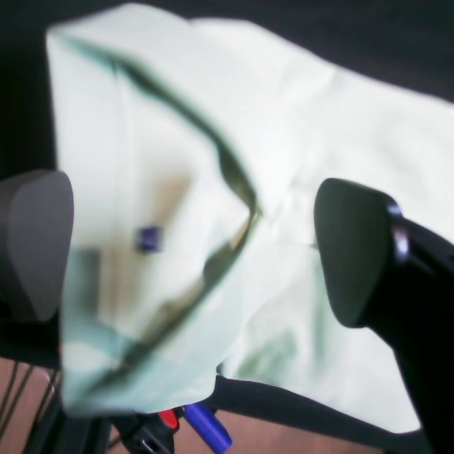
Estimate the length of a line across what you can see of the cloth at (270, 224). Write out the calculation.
Real span ≈ 21.7 cm
Edge pixels: (262, 381), (281, 39)
Span in pixels = sqrt((281 - 262)^2 + (381 - 39)^2) = 343 px
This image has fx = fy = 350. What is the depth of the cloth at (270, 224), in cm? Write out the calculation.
Distance = focal length * real span / span in pixels = 350 * 21.7 / 343 = 22.1 cm
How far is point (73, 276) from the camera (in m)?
0.203
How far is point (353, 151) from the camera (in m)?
0.228
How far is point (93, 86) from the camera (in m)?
0.194
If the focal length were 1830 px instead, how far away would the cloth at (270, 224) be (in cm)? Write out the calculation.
Distance = focal length * real span / span in pixels = 1830 * 21.7 / 343 = 115.8 cm
